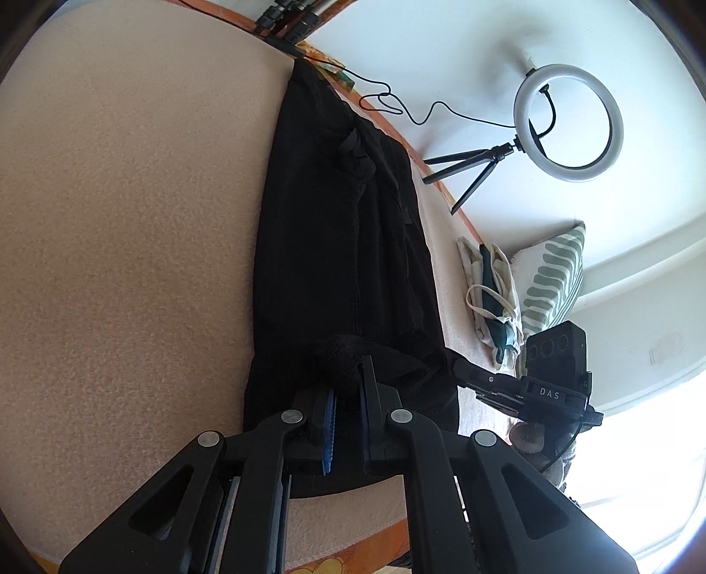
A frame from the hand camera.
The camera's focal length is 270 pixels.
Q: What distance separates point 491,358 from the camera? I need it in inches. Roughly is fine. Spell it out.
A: eighteen inches
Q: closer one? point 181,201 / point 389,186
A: point 181,201
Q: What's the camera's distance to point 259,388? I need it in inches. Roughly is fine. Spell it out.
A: five inches
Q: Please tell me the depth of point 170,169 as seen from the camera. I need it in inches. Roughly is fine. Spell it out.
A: five inches
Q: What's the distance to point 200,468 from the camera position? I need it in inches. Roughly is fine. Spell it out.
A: two inches
